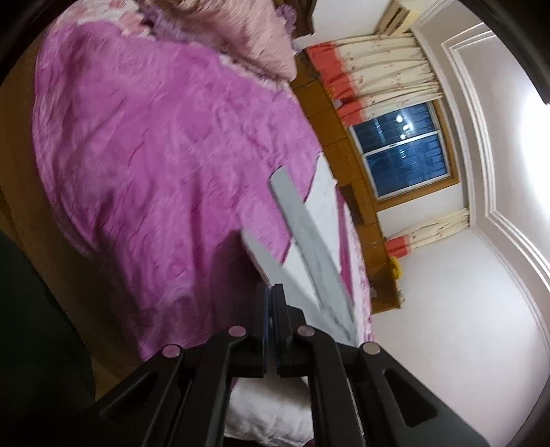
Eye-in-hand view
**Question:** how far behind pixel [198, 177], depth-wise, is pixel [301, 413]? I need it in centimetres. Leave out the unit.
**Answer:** 3.6

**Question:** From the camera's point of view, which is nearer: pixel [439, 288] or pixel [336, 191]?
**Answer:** pixel [336, 191]

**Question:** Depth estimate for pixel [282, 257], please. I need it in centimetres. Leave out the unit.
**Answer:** 33.1

